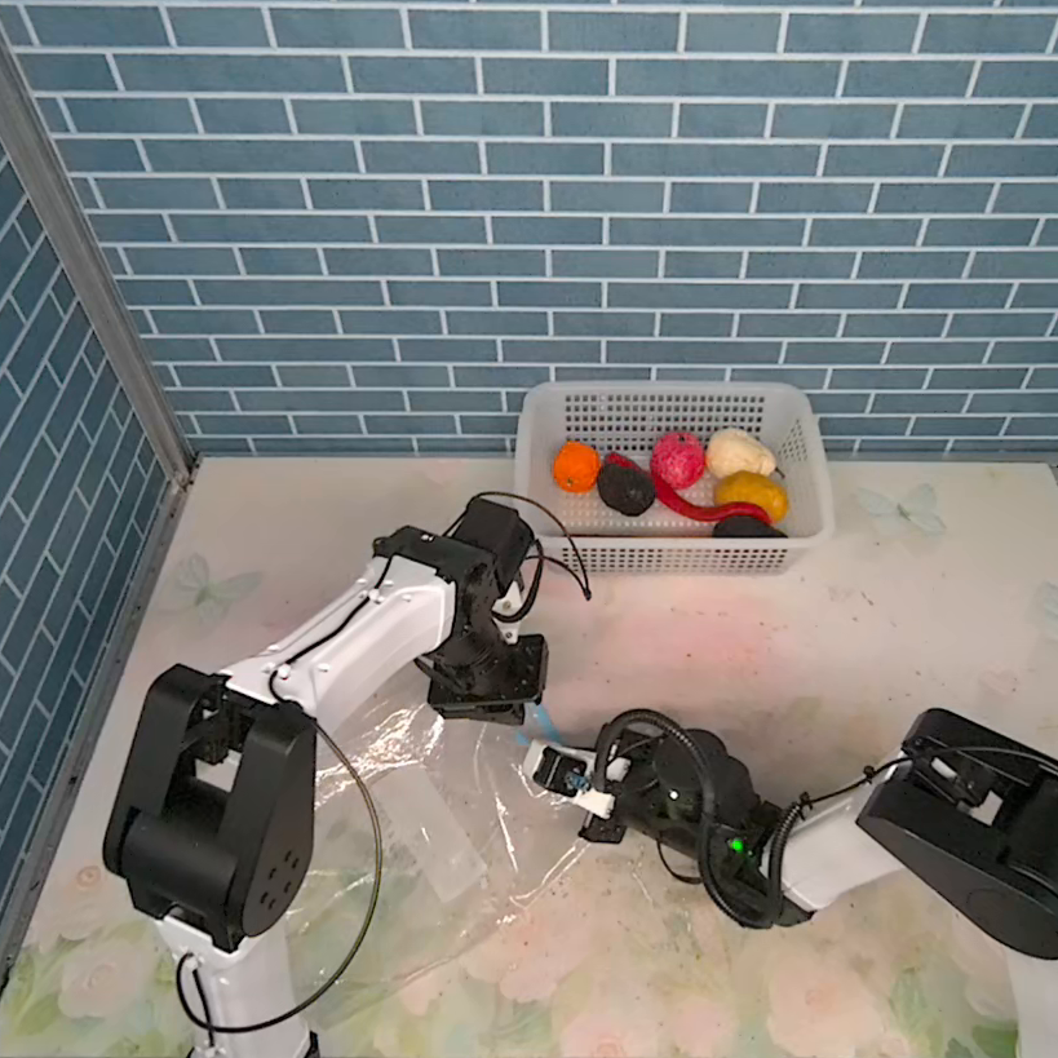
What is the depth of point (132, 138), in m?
0.939
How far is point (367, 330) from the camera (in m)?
1.116
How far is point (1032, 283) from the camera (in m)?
1.069
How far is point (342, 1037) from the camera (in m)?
0.805
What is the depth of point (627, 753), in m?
0.835
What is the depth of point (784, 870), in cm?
68.9
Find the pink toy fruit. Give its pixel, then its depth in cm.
(678, 457), 115.8 cm
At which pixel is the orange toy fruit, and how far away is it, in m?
(575, 466), 1.160 m
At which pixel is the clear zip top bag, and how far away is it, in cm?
(441, 829), 91.0 cm
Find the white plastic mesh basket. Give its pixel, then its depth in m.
(575, 531), 1.163 m
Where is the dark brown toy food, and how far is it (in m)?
(627, 488), 1.136 m
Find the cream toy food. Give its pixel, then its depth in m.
(730, 451), 1.163 m
